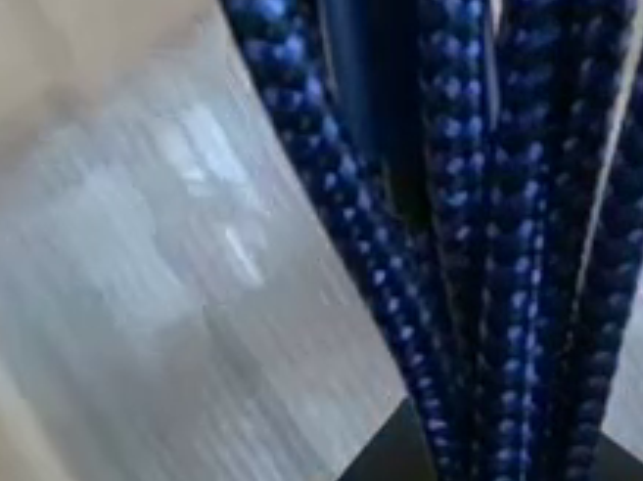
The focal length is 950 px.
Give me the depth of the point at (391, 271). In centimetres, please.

Roughly 6.9 centimetres from the viewpoint.

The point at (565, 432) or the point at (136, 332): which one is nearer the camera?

It's the point at (565, 432).

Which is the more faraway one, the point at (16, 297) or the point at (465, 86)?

That's the point at (16, 297).

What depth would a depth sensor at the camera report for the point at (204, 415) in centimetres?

Somewhere near 18.4 centimetres.

